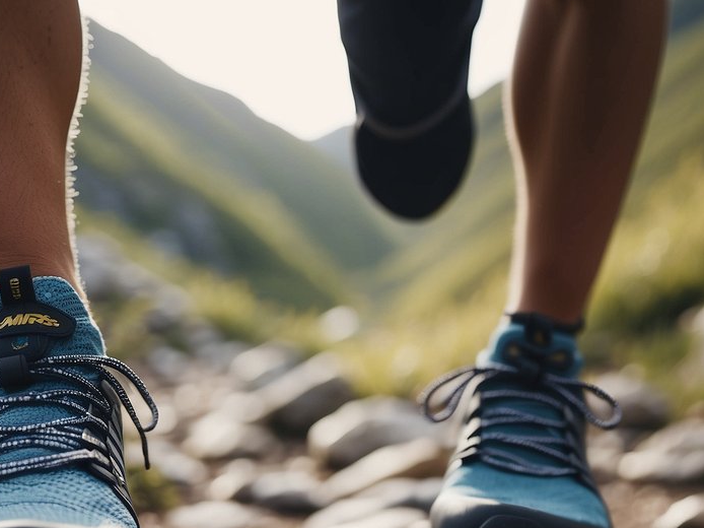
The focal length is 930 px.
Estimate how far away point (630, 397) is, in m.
1.29
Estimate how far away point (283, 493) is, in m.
1.06
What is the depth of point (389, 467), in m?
1.04
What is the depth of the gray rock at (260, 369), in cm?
489.8
